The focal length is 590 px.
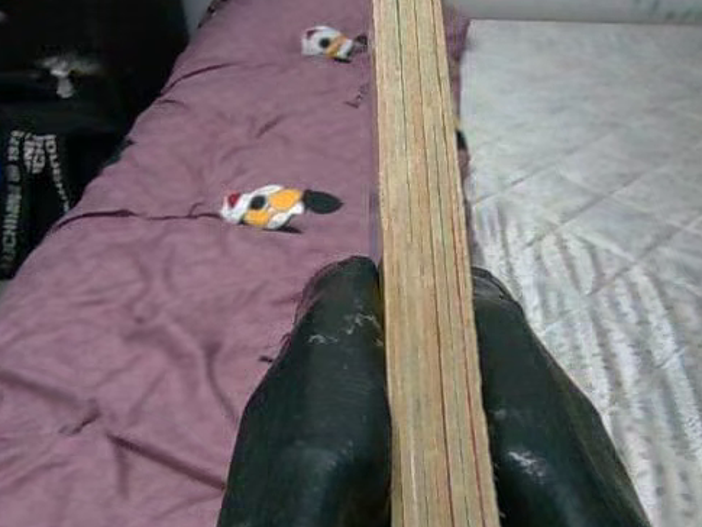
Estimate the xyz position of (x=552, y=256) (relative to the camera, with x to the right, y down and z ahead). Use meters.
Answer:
(0.222, -0.007, 0.645)

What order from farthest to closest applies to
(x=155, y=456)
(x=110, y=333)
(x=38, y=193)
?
(x=38, y=193), (x=110, y=333), (x=155, y=456)

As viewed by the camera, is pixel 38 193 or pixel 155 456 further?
pixel 38 193

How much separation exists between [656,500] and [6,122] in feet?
3.81

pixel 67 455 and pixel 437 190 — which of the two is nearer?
pixel 437 190

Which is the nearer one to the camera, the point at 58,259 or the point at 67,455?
the point at 67,455

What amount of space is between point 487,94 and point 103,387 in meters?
0.74

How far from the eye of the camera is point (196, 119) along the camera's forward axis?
87.0 centimetres

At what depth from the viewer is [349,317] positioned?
0.246 ft

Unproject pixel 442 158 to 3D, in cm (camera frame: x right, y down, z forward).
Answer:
(1.3, -1.4, 8.1)

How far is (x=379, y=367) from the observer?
68mm

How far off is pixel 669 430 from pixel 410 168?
0.49 m

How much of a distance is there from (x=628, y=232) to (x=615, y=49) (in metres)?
0.60

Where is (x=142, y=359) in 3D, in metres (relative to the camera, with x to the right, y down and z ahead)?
(-0.180, 0.083, 0.515)

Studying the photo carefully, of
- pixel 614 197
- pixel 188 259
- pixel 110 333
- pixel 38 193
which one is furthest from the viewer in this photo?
pixel 38 193

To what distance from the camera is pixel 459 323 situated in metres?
0.07

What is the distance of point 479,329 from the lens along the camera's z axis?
2.92 inches

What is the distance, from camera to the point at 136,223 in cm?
69.1

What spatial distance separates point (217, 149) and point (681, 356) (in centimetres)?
60.7

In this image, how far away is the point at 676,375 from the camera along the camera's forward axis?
1.692 ft

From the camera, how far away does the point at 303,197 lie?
2.318ft

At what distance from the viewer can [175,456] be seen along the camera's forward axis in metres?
0.44

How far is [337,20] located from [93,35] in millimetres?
432
